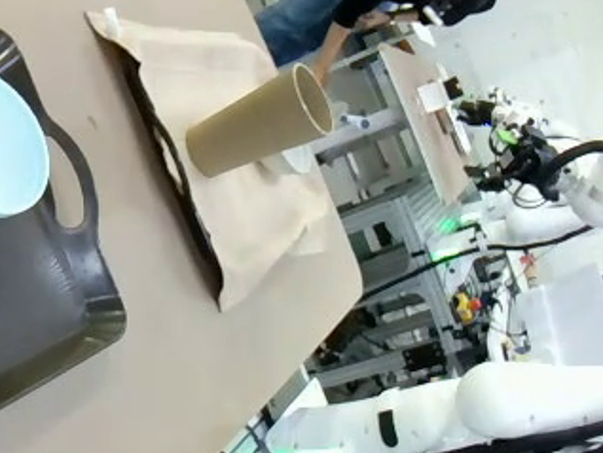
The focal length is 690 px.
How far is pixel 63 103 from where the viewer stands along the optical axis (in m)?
0.620

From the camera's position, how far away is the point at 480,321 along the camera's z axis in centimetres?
261.0

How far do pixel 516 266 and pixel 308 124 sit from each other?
282.8 cm

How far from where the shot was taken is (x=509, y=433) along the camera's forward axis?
938 millimetres

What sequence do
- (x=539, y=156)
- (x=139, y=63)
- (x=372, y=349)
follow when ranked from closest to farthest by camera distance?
(x=139, y=63) → (x=539, y=156) → (x=372, y=349)

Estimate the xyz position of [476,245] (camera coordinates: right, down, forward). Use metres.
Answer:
(0.660, 0.067, 2.539)

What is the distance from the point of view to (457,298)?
251.7 centimetres

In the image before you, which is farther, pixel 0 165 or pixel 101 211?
pixel 101 211

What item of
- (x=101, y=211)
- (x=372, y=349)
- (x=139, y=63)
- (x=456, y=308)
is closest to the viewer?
(x=101, y=211)

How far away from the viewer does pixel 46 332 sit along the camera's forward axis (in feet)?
1.639

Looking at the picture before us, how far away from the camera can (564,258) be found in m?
4.177

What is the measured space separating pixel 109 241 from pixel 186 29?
41.5 cm

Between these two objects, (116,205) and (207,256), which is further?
(207,256)

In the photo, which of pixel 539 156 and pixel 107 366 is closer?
pixel 107 366

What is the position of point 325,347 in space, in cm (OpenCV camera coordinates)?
(10.1, 48.4, 274.5)

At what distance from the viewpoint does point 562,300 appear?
2719 mm

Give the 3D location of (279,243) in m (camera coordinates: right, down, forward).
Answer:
(-0.027, 0.021, 0.869)

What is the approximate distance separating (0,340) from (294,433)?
694 mm

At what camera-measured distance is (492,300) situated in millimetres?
2817

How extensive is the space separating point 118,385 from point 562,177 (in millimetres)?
934

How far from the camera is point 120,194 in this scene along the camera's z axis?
0.655 metres

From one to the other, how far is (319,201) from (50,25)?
0.527 metres

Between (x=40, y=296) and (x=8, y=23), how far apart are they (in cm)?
26.8
